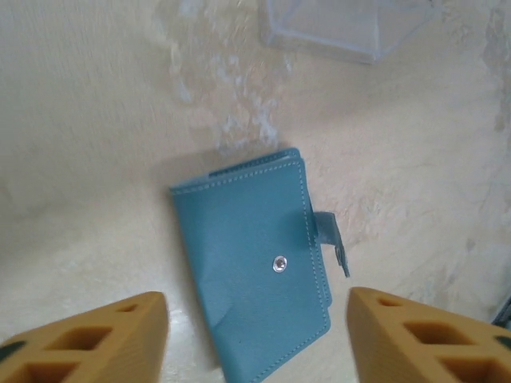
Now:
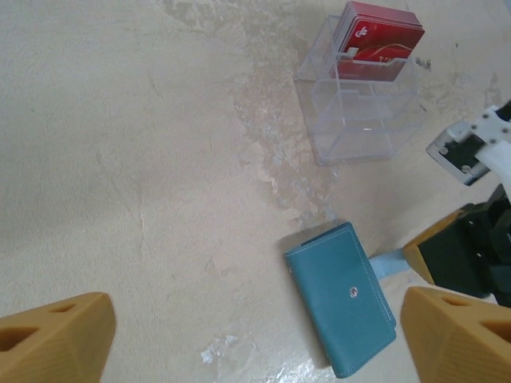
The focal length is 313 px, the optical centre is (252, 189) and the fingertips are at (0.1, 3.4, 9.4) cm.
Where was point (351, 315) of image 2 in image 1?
[269, 297]
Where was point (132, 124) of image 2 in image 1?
out of view
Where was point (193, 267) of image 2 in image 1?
out of view
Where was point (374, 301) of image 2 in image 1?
[310, 279]
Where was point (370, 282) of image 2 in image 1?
[309, 251]
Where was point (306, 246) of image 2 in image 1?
[216, 179]
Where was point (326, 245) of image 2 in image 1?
[252, 182]
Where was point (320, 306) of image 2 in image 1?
[219, 280]
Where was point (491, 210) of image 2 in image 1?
out of view
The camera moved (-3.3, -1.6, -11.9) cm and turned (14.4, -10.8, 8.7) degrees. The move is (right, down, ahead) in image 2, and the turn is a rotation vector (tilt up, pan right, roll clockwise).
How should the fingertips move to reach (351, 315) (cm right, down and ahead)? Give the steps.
Same point in image 1: (269, 297)
Lens distortion: small
With the camera's turn undone = (269, 297) rotated by (-14.4, 10.8, -8.7) degrees = (362, 392)
Disparity in y = 392 - 315 = 77 px
Pixels from centre = 392 - 189 = 203 px
Depth = (focal length * move down - pixels from centre * move ahead) / disparity = (313 * (-1.6) - 203 * (-11.9)) / 77 = (-500.8 - (-2415.7)) / 77 = 1914.9 / 77 = 24.9 cm
Right of the camera ~ 8.0 cm
Down from the camera ~ 10.2 cm
From the fingertips = (right, down, depth) - fingertips = (8.0, 10.2, 24.9) - (0.1, 3.4, 9.4) = (7.9, 6.8, 15.5) cm
If I closed now, would that point be between the fingertips? no
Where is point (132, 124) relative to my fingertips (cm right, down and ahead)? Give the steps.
Same point in image 1: out of view, so can't triangulate
Depth ~ 24.2 cm
Right of the camera = (x - centre x) * depth / focal length = (132 - 252) * 24.2 / 313 = -9.3 cm
Down from the camera = (y - centre y) * depth / focal length = (124 - 189) * 24.2 / 313 = -5.0 cm
From the fingertips = (right, down, depth) - fingertips = (-9.3, -5.0, 24.2) - (0.1, 3.4, 9.4) = (-9.4, -8.4, 14.8) cm
If I closed now, would that point be between the fingertips? no
